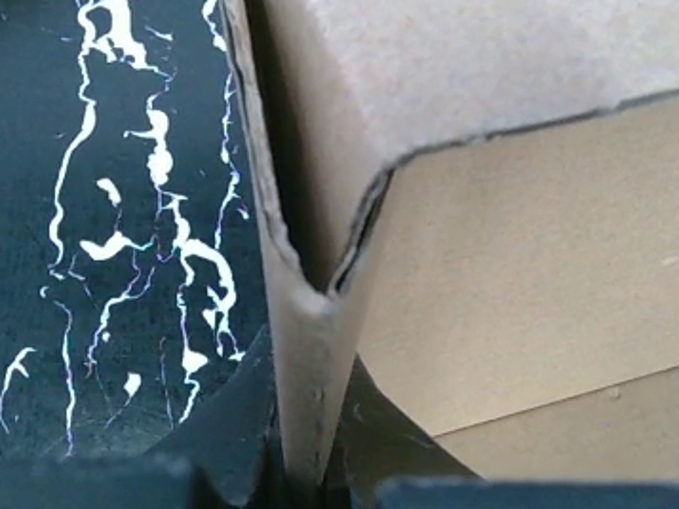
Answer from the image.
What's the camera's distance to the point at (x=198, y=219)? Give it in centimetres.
25.5cm.
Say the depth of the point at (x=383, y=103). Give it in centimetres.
6.2cm.
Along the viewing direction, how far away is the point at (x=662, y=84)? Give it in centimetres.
6.2cm.
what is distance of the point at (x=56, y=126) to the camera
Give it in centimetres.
26.3cm.
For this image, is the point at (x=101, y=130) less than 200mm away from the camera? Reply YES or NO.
NO.
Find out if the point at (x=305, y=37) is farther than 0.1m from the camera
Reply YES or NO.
NO.
